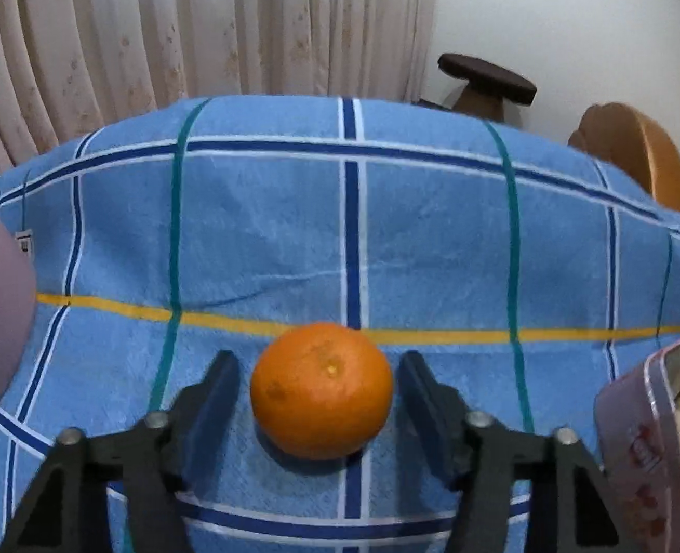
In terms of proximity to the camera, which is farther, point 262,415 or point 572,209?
point 572,209

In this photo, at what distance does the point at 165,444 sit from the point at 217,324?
0.218 feet

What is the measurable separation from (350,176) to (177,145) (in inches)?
3.25

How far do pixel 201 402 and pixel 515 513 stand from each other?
0.414 ft

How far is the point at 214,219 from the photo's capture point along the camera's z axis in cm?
12.7

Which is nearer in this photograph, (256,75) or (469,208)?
(469,208)

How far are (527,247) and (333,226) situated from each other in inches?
3.66

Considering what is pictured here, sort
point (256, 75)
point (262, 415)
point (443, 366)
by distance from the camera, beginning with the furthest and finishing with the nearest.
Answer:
point (256, 75) → point (443, 366) → point (262, 415)

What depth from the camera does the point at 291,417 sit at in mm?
84

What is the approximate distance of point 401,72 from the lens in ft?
5.470

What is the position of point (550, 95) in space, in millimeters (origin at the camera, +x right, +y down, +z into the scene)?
(1502, -1245, 1591)

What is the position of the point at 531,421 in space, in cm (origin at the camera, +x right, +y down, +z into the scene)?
(8.6, 6.3, 11.2)

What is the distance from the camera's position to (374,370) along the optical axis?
0.095 metres

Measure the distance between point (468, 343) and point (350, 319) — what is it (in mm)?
54

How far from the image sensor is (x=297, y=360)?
0.092m

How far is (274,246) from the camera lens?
0.423 feet

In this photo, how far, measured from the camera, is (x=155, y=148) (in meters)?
0.126

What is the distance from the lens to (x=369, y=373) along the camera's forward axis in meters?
0.093

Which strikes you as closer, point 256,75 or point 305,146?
point 305,146

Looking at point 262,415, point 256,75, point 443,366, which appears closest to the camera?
point 262,415

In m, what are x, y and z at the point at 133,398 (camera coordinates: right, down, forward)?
(-0.083, 0.050, 0.102)

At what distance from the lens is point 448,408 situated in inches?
3.21

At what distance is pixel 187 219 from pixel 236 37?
935 mm
